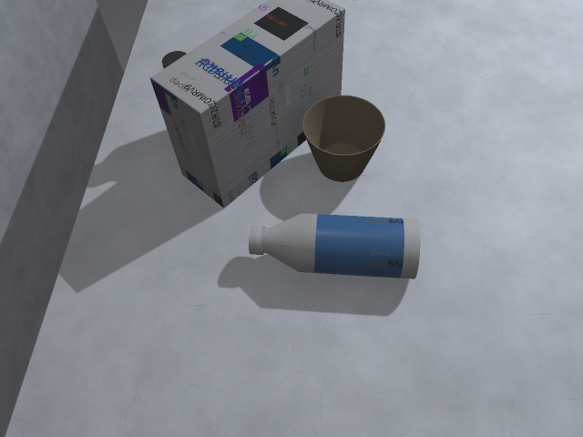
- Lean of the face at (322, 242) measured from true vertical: 61 degrees
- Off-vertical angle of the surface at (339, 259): 29 degrees
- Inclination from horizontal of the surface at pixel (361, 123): 76 degrees
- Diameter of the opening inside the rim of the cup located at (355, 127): 8.8 cm
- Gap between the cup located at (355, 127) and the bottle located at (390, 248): 6.3 cm
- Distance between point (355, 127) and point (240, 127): 15.7 cm
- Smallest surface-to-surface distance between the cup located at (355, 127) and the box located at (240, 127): 1.2 cm
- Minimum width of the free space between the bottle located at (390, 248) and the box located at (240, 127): 6.0 cm
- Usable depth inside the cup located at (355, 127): 6.3 cm
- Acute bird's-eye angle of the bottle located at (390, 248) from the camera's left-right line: 5 degrees
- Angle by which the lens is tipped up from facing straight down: 34 degrees
